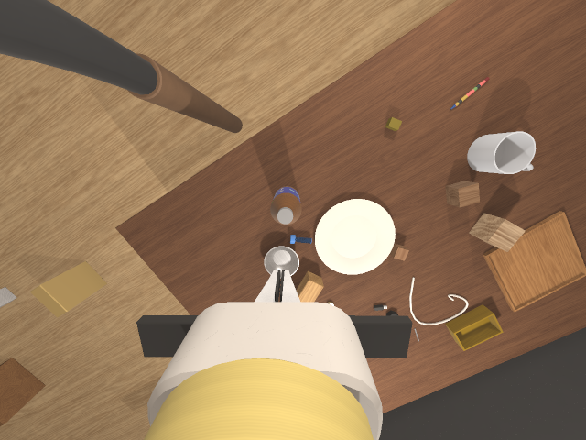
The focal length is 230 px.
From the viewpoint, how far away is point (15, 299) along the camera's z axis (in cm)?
165.9

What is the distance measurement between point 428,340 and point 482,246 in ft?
1.106

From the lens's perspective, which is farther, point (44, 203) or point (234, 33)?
point (44, 203)

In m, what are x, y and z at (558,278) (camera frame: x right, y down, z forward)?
(0.772, 0.169, 0.671)

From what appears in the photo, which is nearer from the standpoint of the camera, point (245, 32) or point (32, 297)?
point (245, 32)

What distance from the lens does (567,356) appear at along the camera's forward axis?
0.690 metres

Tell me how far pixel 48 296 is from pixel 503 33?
7.171ft

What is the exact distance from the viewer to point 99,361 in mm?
1817

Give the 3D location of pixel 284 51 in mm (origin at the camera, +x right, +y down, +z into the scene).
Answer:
(-47, -910, 1248)

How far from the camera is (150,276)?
5.298 feet

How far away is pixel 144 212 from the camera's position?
2.010 ft

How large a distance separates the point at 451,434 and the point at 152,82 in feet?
4.009

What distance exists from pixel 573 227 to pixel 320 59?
1.258 m

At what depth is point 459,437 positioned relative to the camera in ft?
2.188

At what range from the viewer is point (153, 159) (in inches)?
55.02

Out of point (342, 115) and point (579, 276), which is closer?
point (342, 115)

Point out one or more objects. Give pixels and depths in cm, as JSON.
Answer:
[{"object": "block", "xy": [309, 287], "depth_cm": 62.1}, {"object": "bowl", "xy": [281, 260], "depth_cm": 64.9}, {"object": "bolt", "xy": [299, 239], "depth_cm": 61.8}, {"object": "bottle", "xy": [286, 205], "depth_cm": 45.1}, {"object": "plate", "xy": [354, 236], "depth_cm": 63.1}, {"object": "cube", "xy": [399, 252], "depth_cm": 61.5}]

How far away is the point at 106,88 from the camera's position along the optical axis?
1.292 meters
